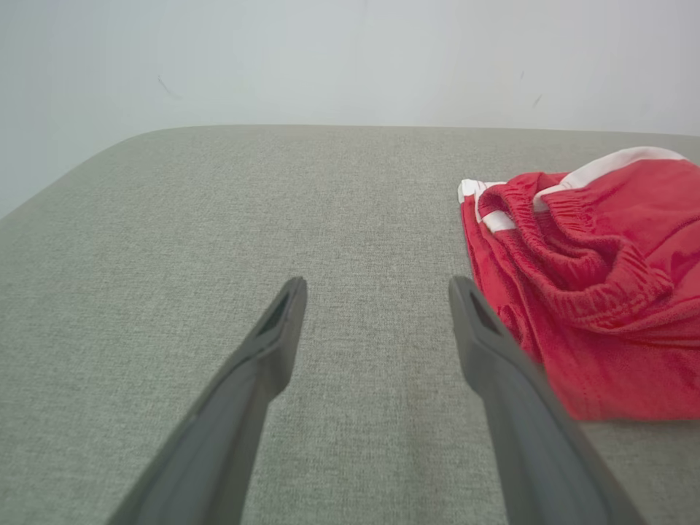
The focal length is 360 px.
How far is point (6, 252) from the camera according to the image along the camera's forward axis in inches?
10.57

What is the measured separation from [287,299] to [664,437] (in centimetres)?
17.7

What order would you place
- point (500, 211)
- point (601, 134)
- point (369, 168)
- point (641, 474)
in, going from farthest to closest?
point (601, 134) > point (369, 168) > point (500, 211) > point (641, 474)

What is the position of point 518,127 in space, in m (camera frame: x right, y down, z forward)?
(0.289, -0.231, 0.590)

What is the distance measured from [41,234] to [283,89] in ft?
1.393

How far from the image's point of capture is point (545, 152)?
0.343m

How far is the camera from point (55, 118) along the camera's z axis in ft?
2.080

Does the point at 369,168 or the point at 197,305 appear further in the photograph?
the point at 369,168

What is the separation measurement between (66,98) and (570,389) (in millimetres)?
811

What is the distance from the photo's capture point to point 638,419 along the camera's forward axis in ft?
0.451

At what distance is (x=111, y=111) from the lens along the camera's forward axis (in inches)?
24.60

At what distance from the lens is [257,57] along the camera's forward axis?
1.860 ft

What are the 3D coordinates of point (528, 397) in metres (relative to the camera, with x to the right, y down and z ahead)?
(0.036, 0.027, 0.067)

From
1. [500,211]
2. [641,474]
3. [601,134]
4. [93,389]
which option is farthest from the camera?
[601,134]

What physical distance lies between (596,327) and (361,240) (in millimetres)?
144

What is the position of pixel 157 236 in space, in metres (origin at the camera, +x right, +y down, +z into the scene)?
(-0.135, -0.018, 0.258)

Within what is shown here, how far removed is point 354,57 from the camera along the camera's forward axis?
0.558 metres

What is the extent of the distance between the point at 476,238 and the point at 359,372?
0.115 metres

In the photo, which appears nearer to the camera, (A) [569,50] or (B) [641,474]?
(B) [641,474]

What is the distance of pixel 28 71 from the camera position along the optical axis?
23.26 inches

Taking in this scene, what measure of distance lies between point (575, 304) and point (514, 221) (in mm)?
77

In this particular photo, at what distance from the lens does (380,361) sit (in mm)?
175
